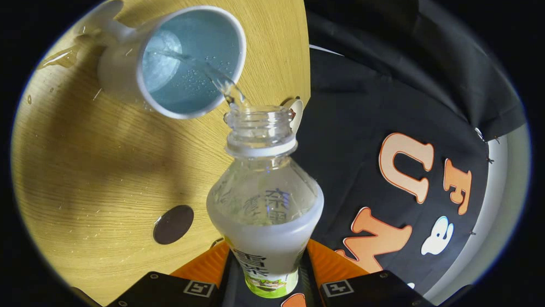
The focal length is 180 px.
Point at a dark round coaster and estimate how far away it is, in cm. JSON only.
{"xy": [172, 226], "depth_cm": 28.5}
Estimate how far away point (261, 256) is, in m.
0.09
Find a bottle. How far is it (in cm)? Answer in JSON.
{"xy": [264, 196], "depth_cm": 8.0}
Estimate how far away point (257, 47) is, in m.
0.26
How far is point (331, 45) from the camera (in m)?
0.71
